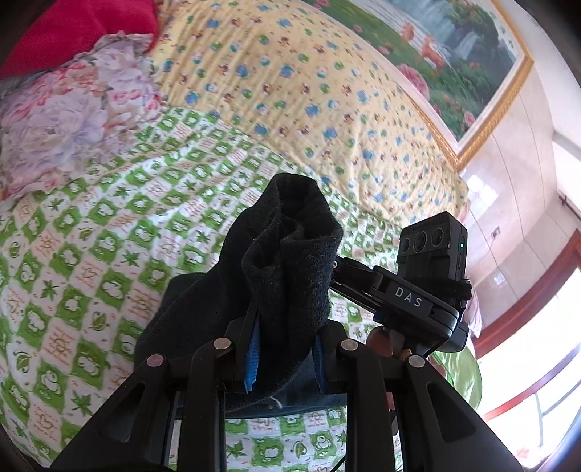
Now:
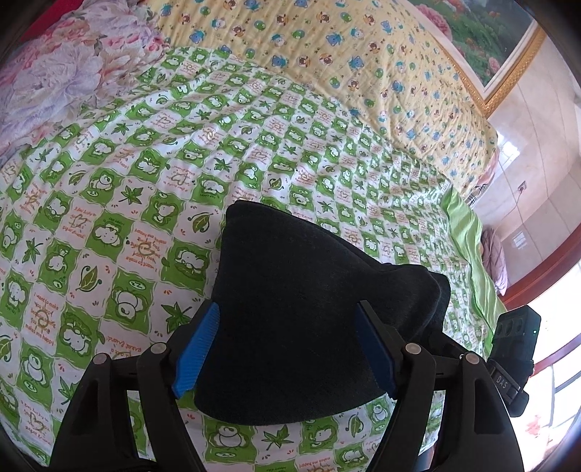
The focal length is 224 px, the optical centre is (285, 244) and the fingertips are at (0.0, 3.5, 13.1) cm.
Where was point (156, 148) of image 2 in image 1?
[150, 218]
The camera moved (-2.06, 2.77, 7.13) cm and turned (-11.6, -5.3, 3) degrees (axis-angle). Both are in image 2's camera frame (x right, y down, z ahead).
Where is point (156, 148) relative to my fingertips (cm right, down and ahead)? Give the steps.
Match in image 1: (150, 218)
Lens distortion: too large to triangulate
Estimated depth ≈ 22.2 cm
Right of the camera ≈ -15.7 cm
Down from the camera ≈ -11.6 cm
Offset = (right, down, depth) - fingertips = (-15.7, -11.6, 22.2) - (0.0, 3.5, 13.1) = (-15.7, -15.1, 9.1) cm
Between the fingers? no
